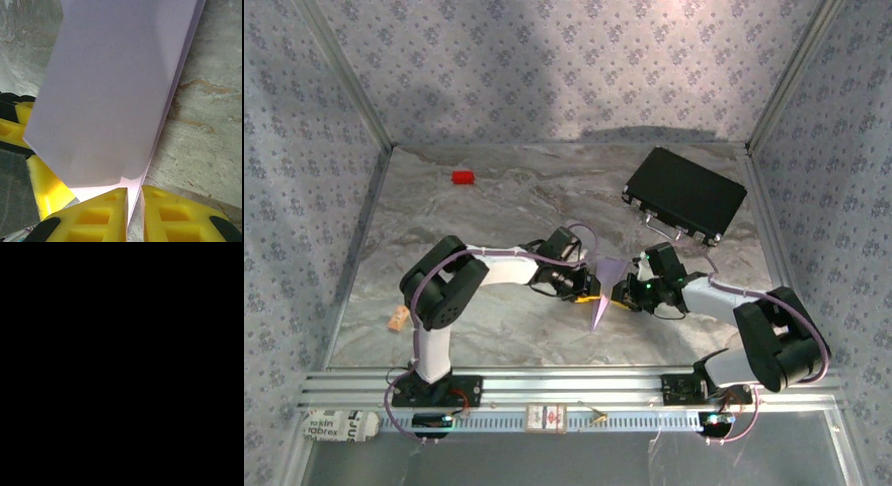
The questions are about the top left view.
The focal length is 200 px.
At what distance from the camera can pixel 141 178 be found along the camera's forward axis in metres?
0.105

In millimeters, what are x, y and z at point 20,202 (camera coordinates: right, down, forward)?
(-47, 38, 93)

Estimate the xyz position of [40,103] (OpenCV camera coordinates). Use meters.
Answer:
(-0.034, -0.007, 0.084)

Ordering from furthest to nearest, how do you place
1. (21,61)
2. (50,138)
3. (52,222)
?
(21,61)
(50,138)
(52,222)

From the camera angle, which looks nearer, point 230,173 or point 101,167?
point 230,173

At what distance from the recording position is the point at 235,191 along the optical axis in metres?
0.074

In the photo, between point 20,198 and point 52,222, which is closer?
point 52,222

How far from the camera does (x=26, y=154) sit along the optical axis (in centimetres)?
8.5

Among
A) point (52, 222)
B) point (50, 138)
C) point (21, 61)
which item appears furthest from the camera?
point (21, 61)

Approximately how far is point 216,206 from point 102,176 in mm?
55

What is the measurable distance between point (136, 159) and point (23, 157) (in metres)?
0.051

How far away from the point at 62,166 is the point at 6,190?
27mm

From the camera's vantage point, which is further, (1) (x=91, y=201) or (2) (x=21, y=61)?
(2) (x=21, y=61)

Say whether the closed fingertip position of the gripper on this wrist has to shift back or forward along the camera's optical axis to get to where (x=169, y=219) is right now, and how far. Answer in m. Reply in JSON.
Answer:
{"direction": "back", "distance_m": 0.021}

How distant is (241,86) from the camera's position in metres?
0.061

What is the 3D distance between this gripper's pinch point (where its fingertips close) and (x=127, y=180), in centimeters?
1.4

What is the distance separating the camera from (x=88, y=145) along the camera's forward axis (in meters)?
0.094

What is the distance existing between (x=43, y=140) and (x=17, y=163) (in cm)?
1.4

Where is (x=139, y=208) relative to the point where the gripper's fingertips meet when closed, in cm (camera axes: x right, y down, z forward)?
(0.6, 2.2, 3.5)

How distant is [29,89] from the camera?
21.9 centimetres

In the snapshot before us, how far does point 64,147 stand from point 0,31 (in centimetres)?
20.8

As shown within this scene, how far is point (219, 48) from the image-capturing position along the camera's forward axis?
6.2 cm

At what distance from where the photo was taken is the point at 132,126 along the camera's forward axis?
0.092m

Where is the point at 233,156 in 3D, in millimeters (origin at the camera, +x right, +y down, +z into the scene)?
(42, 13, 70)

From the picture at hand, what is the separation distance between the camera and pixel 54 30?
0.138 meters

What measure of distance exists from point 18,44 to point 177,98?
0.184 m

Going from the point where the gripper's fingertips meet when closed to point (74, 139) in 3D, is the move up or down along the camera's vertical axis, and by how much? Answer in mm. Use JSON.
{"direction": "up", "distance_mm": 27}
